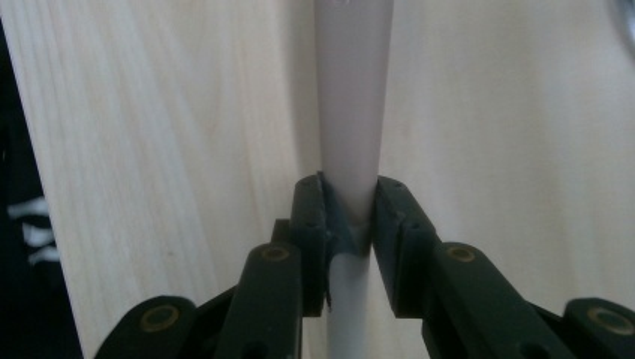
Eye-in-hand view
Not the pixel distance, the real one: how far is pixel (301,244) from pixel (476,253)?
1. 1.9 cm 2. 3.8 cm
2
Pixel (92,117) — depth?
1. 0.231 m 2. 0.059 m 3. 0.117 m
3
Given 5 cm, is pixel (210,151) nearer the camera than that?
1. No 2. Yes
1
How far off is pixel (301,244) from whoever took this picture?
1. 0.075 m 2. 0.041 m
1
